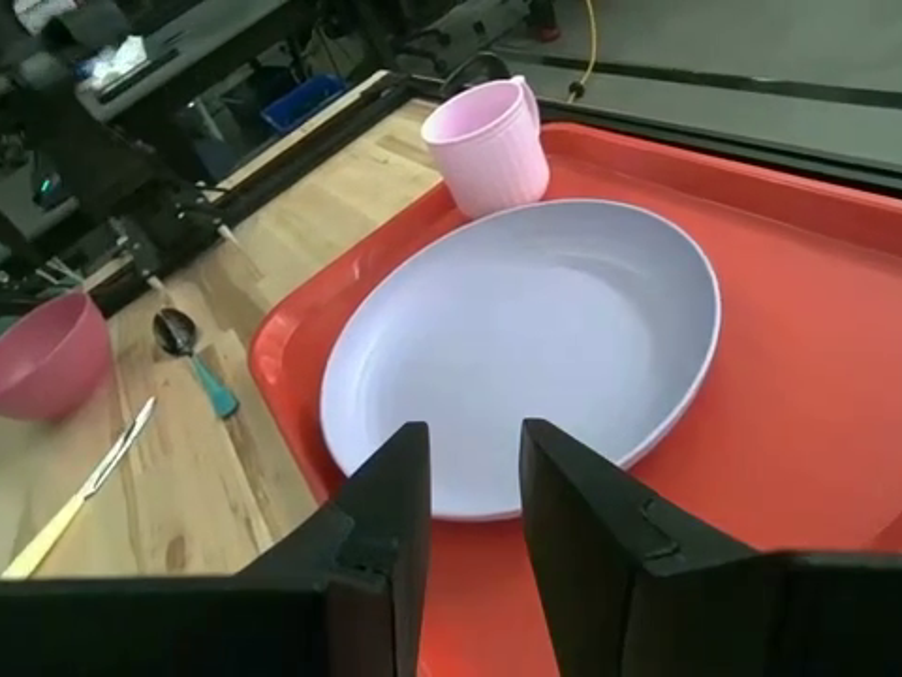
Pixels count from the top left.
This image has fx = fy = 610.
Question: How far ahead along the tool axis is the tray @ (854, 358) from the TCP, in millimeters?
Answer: roughly 184 mm

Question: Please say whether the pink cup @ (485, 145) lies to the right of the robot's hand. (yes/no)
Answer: yes

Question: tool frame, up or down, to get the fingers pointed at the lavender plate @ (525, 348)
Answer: down

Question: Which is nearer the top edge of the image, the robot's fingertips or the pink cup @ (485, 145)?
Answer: the pink cup @ (485, 145)

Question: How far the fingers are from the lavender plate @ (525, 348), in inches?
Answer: roughly 11.6 in

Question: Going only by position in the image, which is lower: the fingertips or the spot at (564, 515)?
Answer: the spot at (564, 515)

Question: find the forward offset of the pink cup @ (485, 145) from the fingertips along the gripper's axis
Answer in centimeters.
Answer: roughly 37.8 cm

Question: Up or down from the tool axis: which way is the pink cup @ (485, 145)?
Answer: up

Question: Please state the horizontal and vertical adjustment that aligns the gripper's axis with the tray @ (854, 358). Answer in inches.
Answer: right: 8.2 in, down: 2.2 in

